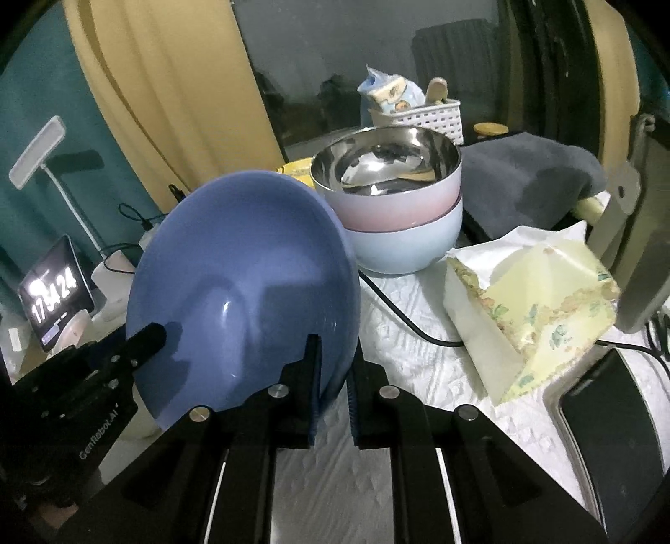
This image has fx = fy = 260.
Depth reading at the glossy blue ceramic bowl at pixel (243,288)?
188 mm
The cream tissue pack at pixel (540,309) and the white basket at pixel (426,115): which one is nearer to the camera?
the cream tissue pack
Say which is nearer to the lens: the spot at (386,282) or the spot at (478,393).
the spot at (478,393)
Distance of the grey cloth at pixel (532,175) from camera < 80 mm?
no
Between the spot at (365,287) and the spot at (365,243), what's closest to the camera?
the spot at (365,243)
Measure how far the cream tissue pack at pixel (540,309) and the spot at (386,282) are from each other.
137 mm
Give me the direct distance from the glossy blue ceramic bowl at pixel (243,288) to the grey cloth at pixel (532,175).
294 mm
